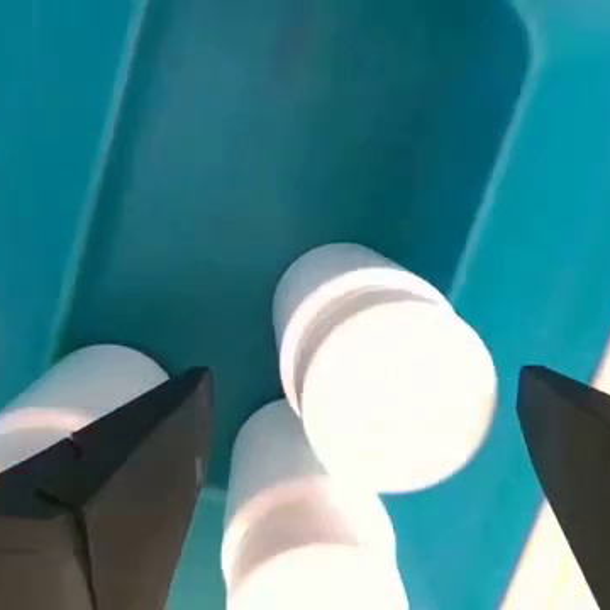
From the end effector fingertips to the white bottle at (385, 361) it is 1.6 centimeters.
